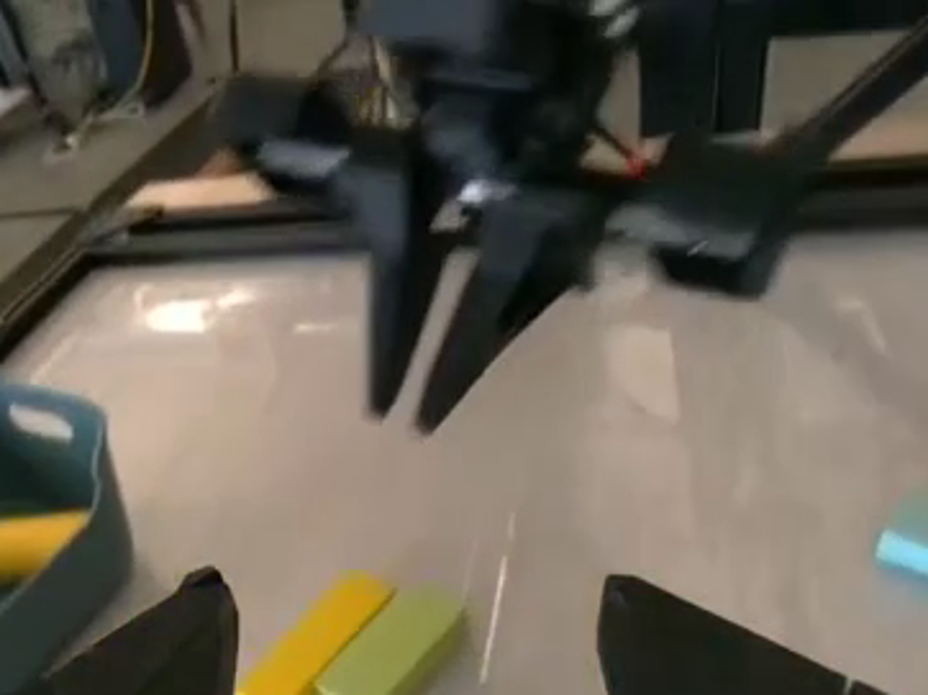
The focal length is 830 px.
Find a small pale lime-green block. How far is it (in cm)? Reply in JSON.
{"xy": [398, 650], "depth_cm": 32.8}
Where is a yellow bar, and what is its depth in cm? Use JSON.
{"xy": [278, 688], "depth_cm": 32.4}
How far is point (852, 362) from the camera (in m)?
0.428
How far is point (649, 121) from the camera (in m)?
0.874
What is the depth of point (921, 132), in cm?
58.3
